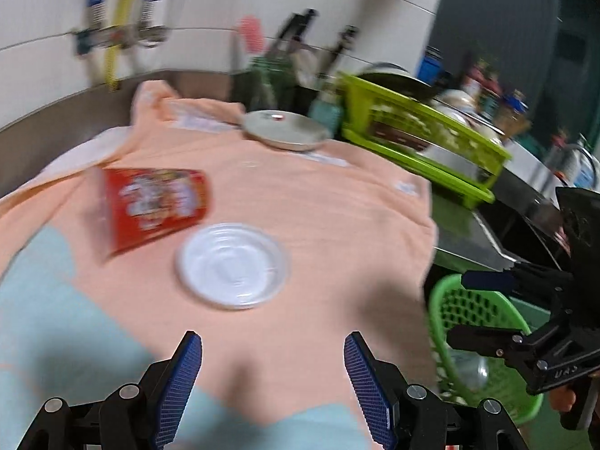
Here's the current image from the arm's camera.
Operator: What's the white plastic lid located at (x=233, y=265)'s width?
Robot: Roughly 3.7 inches.
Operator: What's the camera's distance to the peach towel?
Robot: Roughly 13.1 inches.
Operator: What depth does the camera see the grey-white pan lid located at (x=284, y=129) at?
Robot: Roughly 21.5 inches.
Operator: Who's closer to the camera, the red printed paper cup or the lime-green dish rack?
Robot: The red printed paper cup.
